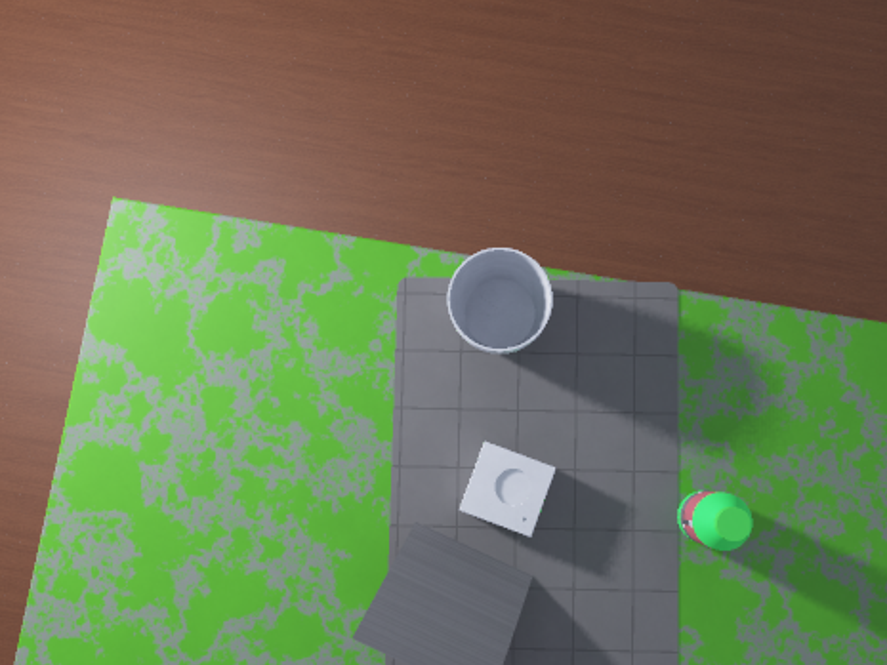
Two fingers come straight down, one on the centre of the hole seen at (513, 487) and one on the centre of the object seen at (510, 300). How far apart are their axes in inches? 7.0
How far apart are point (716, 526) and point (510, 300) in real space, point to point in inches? 12.4
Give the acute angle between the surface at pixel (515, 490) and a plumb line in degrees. 89
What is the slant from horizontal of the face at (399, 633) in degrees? 56
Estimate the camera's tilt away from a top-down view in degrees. 8
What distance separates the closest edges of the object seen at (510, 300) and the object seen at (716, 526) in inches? 8.6
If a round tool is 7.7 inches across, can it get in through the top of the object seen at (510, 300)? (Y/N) N
